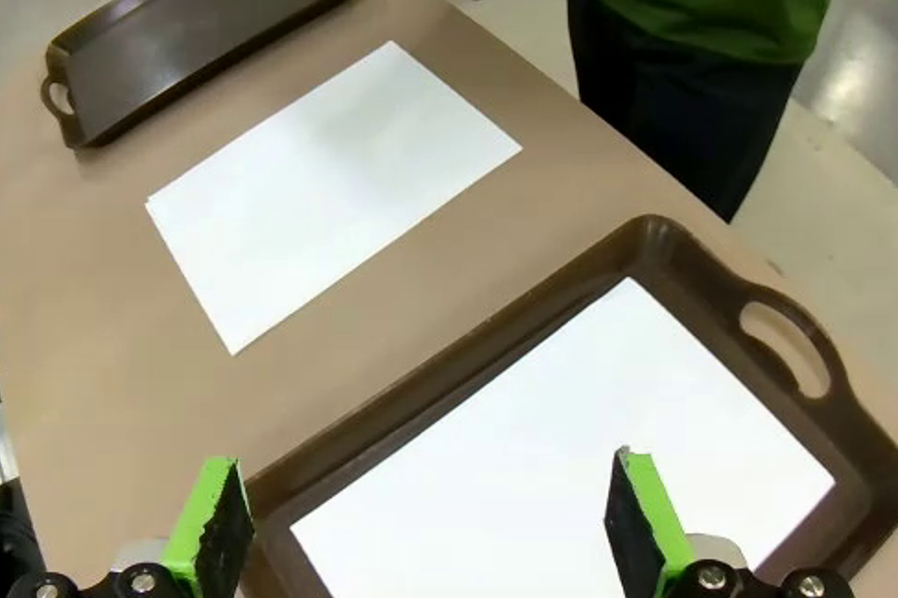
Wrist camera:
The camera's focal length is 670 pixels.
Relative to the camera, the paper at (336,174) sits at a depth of 58.4 centimeters.
